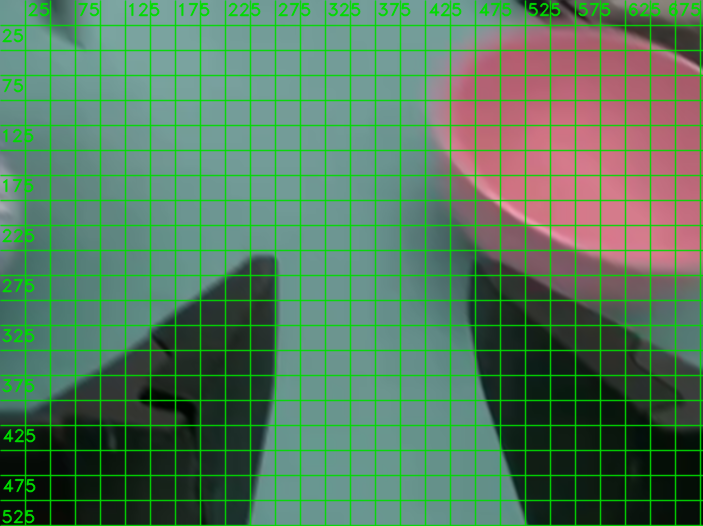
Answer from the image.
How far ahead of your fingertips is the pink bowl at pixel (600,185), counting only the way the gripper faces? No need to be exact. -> 22 cm.
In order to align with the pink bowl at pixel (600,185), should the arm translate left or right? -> Right.
